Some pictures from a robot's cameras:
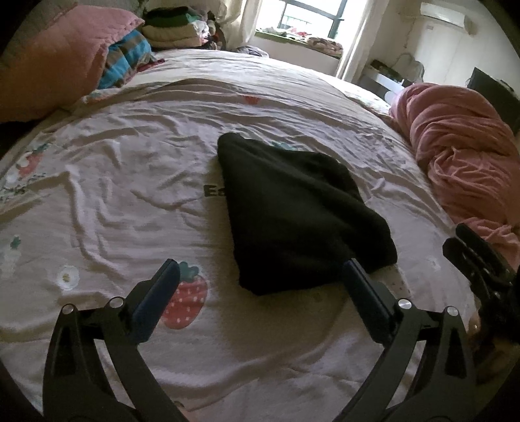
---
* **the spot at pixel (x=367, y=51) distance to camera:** 73.6 inches
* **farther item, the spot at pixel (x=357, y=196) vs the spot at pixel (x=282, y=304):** the spot at pixel (x=357, y=196)
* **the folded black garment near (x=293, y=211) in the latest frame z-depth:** 8.1 inches
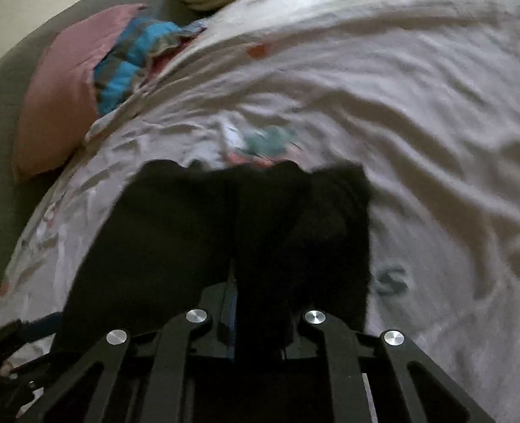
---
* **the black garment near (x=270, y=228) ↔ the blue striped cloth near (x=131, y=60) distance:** 30.5 inches
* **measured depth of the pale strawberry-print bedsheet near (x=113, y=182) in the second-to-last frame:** 9.9 inches
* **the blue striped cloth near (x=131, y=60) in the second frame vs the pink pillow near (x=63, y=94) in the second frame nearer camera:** the pink pillow
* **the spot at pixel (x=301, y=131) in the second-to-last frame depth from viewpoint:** 17.7 inches
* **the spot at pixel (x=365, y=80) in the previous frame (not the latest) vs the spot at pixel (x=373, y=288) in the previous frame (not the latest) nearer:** the spot at pixel (x=373, y=288) in the previous frame (not the latest)
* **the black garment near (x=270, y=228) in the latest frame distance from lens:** 4.5 inches
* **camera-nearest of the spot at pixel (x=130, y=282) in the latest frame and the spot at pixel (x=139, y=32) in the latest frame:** the spot at pixel (x=130, y=282) in the latest frame
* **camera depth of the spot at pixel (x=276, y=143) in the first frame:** 16.0 inches
